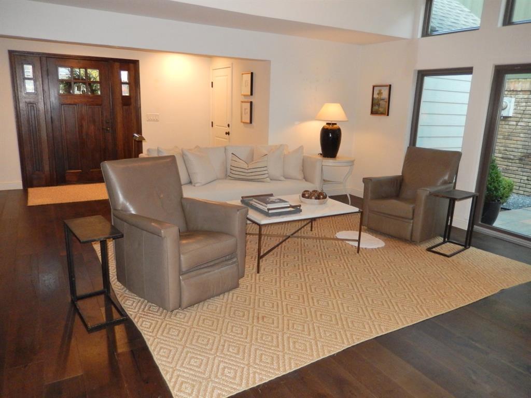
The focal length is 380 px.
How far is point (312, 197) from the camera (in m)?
3.779
